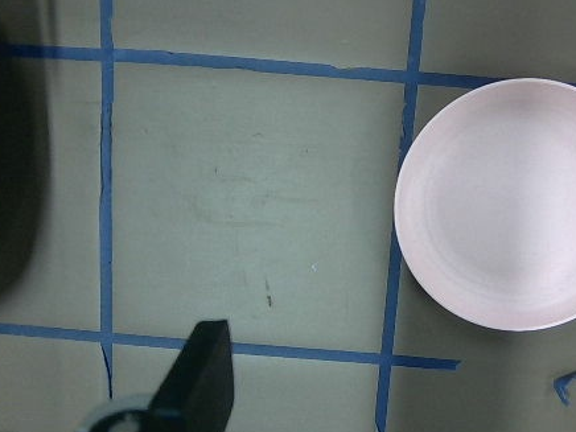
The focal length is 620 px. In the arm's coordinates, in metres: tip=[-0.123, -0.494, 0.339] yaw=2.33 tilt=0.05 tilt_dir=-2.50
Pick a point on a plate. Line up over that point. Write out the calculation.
Plate: at (523, 204)
Spot straight below the gripper: (393, 168)
Error right in the image ≈ 0.104 m
Error up in the image ≈ -0.030 m
Image right, in the arm's axes = (cos(yaw), sin(yaw)) = (cos(2.33), sin(2.33)) = (-0.688, 0.725)
Image up, in the arm's axes = (-sin(yaw), cos(yaw)) = (-0.725, -0.688)
Move = error right * image right + error up * image up = 0.104 * (-0.688, 0.725) + (-0.030) * (-0.725, -0.688) = (-0.050, 0.096) m
Target = tip + move = (-0.123, -0.494) + (-0.050, 0.096) = (-0.173, -0.398) m
Distance to move = sqrt((-0.050)^2 + 0.096^2) = 0.108 m
Lined up to begin with (within 0.02 m)? 0.108 >= 0.02, so no
